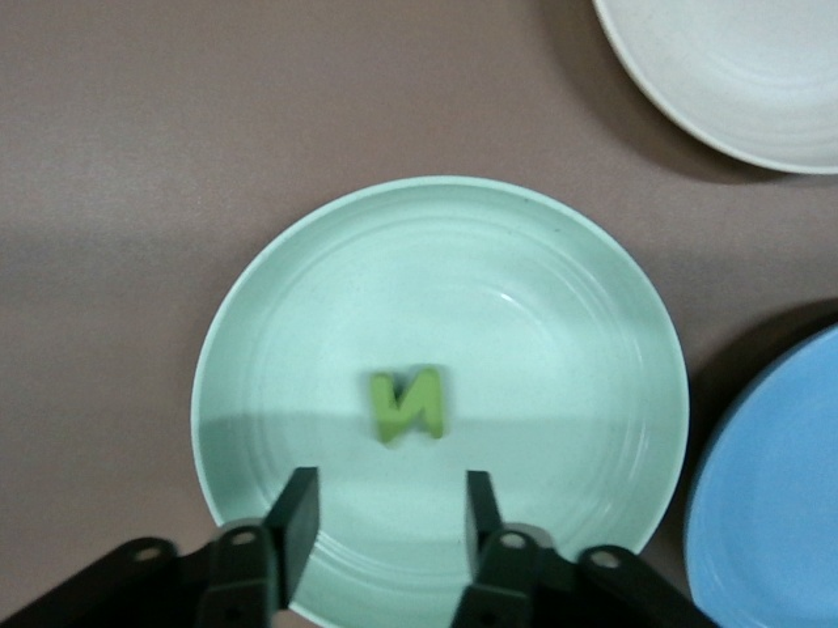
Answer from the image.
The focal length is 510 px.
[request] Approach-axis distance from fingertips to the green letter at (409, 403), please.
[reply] ~4.9 cm.
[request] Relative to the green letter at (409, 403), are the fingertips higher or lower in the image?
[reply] Lower.
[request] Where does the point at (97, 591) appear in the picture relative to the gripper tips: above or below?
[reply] Below.
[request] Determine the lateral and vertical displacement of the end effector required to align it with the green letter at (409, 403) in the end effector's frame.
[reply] Right: 0.4 cm, up: 2.3 cm.
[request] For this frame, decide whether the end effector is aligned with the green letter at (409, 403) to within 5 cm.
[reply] Yes.
